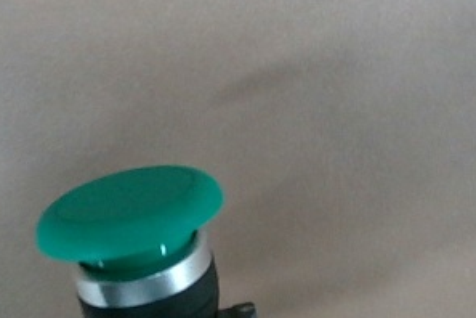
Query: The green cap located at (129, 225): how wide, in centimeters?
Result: approx. 3.8 centimeters
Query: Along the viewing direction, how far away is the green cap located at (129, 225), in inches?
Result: approx. 4.7 inches
